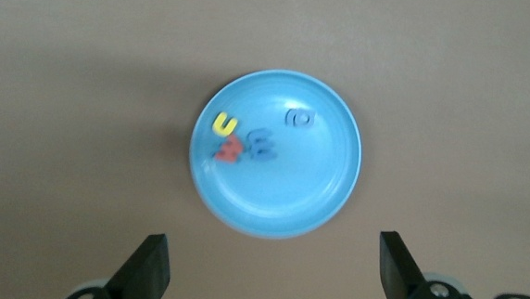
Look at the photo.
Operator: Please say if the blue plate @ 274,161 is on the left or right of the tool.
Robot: Left
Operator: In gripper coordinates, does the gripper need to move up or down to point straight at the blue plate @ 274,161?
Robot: Down
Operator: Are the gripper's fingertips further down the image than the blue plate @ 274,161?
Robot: Yes
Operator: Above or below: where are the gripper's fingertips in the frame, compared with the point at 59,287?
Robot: Above
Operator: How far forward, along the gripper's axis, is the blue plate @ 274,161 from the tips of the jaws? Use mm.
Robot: 269 mm
